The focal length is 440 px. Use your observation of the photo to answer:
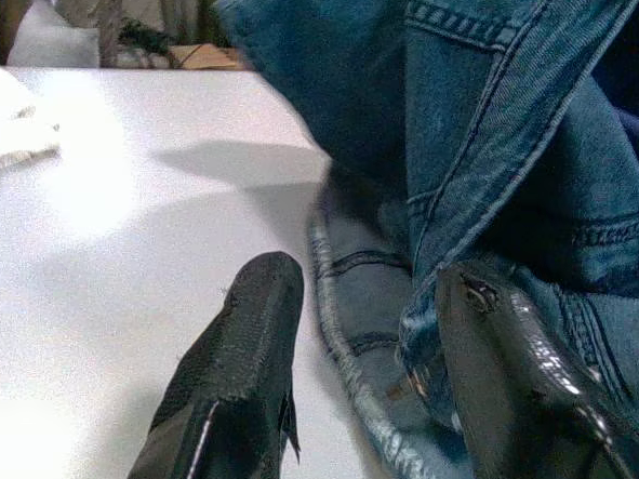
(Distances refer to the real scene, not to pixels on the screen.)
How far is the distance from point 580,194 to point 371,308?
112mm

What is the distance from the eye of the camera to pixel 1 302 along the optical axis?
0.667 ft

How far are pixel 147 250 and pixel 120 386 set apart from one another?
0.092 metres

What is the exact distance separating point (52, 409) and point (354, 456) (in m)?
0.117

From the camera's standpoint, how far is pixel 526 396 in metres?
0.060

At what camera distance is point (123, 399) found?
0.173 meters

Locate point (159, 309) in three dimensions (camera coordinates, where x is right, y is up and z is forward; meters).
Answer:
(-0.078, -0.035, 0.215)

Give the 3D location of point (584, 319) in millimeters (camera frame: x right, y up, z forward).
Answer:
(111, -34, 176)

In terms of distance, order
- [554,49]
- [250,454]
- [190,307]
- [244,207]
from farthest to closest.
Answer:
[244,207], [190,307], [554,49], [250,454]

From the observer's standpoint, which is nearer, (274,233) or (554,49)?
(554,49)

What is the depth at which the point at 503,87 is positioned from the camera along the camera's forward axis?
0.167 meters

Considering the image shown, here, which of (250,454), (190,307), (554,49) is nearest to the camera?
(250,454)

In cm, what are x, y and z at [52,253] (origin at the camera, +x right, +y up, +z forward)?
(-14.2, -0.8, 23.4)

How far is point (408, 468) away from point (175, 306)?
131mm

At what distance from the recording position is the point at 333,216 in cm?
29.5

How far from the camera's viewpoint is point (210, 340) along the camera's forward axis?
67 millimetres

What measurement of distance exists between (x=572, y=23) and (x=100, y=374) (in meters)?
0.224

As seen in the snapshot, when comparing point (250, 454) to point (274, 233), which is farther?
point (274, 233)

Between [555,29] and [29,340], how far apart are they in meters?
0.245

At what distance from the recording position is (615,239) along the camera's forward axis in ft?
0.565

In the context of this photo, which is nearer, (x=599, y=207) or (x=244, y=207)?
(x=599, y=207)

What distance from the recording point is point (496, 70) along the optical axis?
170 mm

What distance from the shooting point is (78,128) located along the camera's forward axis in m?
0.365
